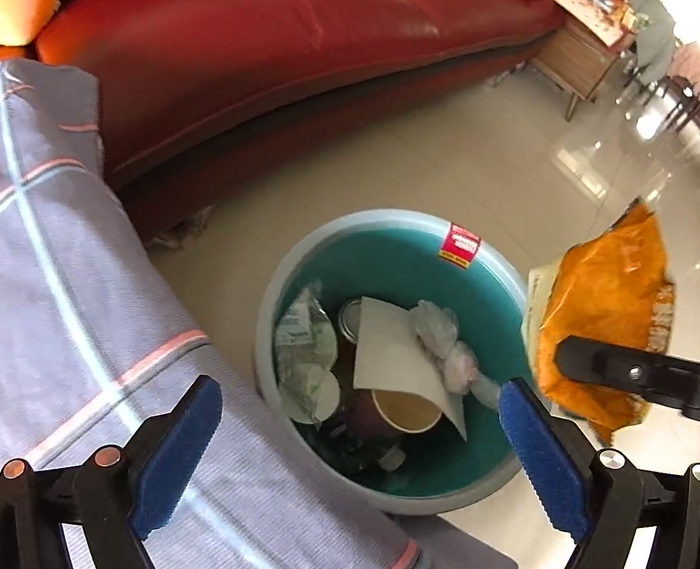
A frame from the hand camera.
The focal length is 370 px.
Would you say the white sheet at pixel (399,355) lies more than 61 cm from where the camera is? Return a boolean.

False

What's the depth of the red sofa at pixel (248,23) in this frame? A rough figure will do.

42 cm

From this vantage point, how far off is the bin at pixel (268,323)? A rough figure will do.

23 cm

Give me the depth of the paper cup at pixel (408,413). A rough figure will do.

29 cm

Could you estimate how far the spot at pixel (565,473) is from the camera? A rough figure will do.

7 cm

